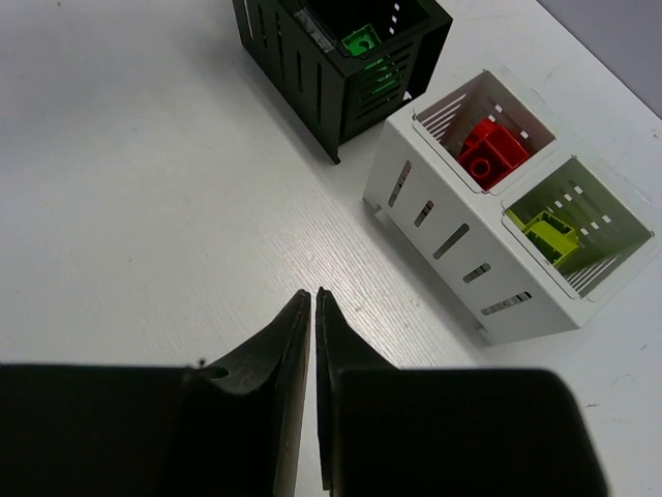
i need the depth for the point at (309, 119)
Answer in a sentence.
The range from the camera to the point at (309, 119) is 41.3 centimeters.
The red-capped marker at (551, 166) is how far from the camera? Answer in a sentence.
No red-capped marker in view, so I can't say.
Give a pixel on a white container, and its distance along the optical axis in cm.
(434, 222), 31.9 centimeters
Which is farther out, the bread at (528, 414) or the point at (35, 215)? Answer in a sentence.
I can't find the bread in this picture.
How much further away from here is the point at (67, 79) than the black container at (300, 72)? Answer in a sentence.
The extra depth of the point at (67, 79) over the black container at (300, 72) is 7.8 centimeters.
